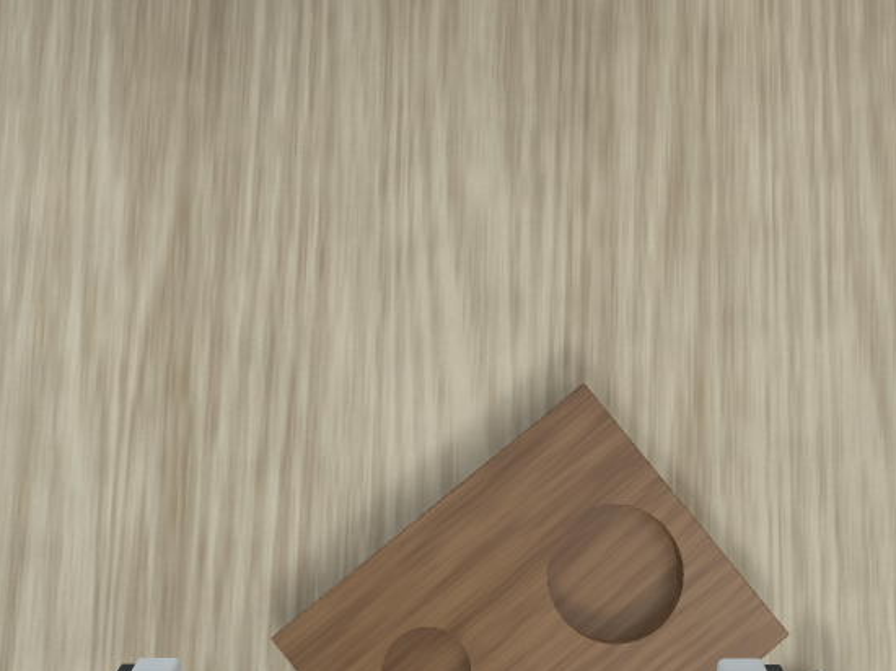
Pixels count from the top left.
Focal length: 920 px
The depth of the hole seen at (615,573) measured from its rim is 0.7 centimeters.
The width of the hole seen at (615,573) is 3.9 centimeters.
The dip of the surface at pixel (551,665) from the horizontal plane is 0 deg.
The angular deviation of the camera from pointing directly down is 9 deg.
